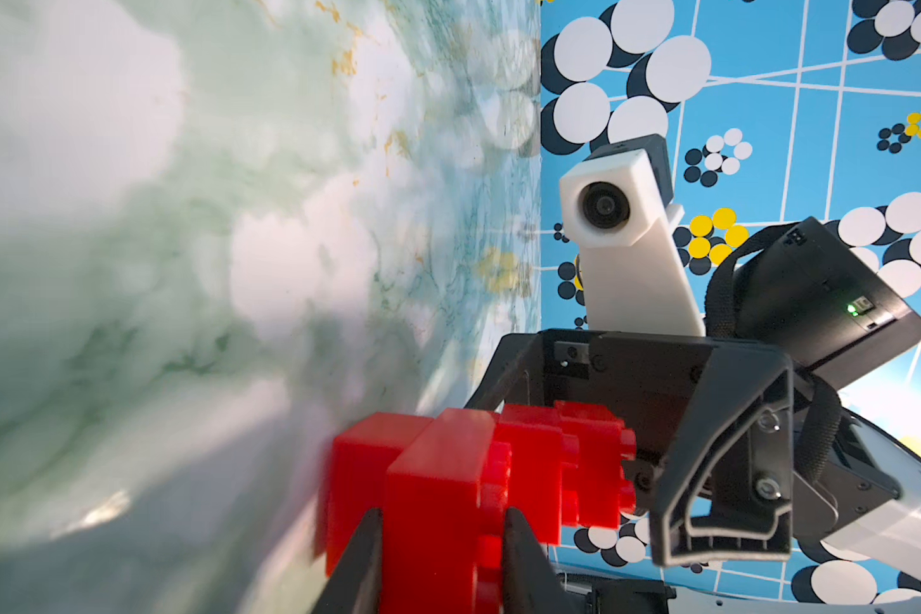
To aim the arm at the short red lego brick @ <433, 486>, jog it 0.0 cm to the left and 1.5 cm up.
